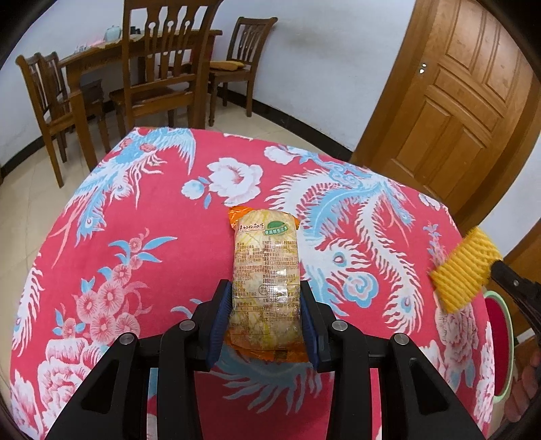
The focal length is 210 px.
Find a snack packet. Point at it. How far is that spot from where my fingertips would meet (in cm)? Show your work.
Where the fingertips would meet: pixel (265, 286), depth ≈ 13.1 cm
Snack packet: pixel (265, 330), depth ≈ 10.1 cm
Ahead = object depth - fingertip depth = 10.1 - 13.1 = -3.0 cm
Right of the fingertips ≈ 0.0 cm
Down from the fingertips ≈ 1.7 cm
Distance = √(ahead² + right² + down²) = √((-3.0)² + 0.0² + 1.7²) = 3.4 cm
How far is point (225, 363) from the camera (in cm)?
10.7
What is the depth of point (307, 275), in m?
0.157
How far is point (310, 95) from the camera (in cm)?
125.9
